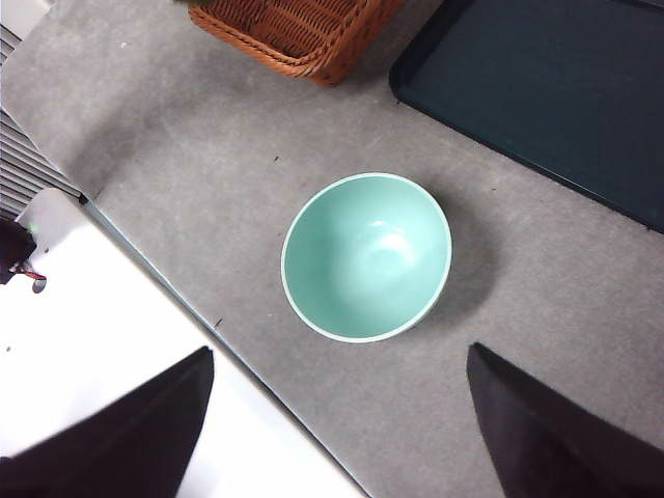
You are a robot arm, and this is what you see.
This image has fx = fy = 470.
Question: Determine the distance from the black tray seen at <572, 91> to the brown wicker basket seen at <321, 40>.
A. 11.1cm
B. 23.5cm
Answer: B.

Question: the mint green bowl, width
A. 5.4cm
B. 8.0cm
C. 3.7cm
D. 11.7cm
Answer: D.

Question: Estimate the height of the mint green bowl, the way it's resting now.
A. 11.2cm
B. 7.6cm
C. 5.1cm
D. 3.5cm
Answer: C.

